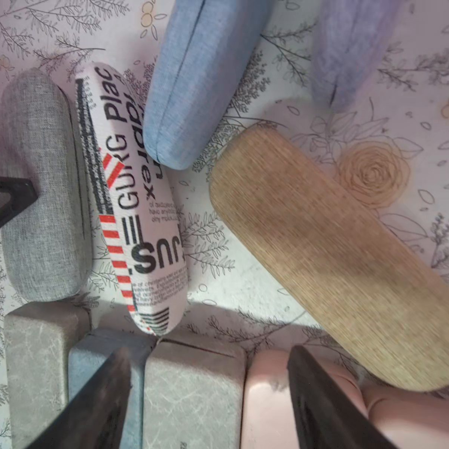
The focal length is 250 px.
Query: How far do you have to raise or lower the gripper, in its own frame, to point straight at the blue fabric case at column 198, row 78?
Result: Up 4in
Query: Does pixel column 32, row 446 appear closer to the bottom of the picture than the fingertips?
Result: Yes
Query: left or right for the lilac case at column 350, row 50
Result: Right
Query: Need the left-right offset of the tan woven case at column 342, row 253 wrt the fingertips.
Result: Right 3in
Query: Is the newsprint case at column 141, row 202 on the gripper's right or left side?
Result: Left
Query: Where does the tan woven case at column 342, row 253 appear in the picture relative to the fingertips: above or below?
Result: Above
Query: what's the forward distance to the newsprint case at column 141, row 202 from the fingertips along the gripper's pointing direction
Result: 3in
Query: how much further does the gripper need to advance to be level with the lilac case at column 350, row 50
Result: 3in
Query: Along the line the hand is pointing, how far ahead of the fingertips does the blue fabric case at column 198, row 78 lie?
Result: 4in
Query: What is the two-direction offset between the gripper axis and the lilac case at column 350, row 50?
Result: Right 2in / up 4in
